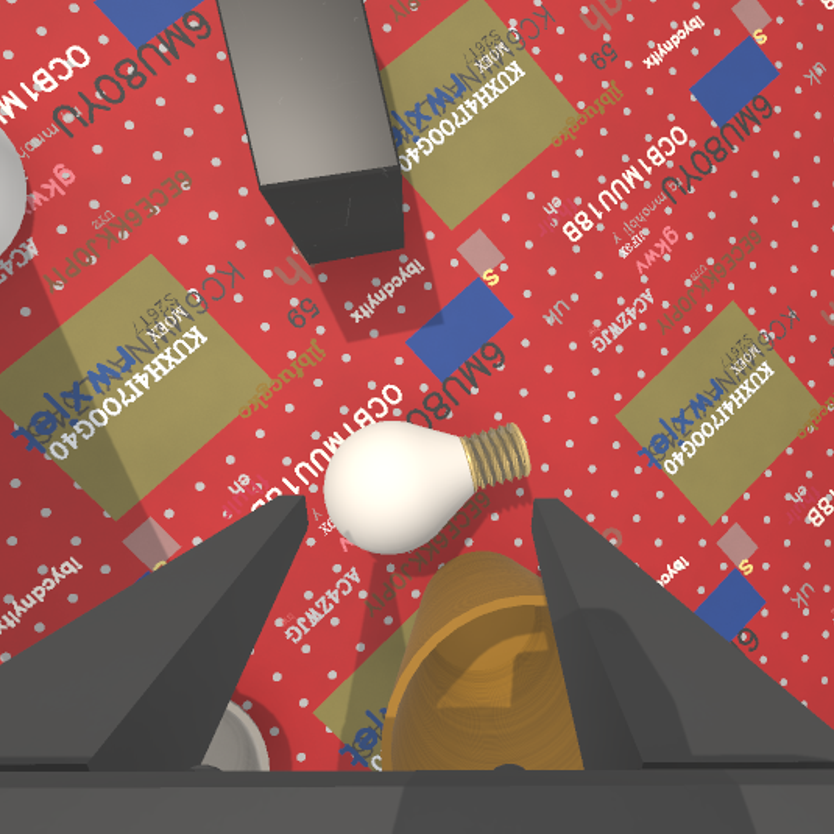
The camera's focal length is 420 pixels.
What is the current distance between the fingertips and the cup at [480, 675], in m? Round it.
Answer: 0.12 metres.
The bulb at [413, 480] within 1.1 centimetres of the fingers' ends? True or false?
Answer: False.
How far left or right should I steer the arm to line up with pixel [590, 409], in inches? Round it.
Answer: Right: 3 inches.
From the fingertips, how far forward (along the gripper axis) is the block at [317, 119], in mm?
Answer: 53 millimetres.
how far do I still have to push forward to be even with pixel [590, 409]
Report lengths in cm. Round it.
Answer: 9 centimetres.
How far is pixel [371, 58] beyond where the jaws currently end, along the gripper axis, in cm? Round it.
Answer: 6 centimetres.
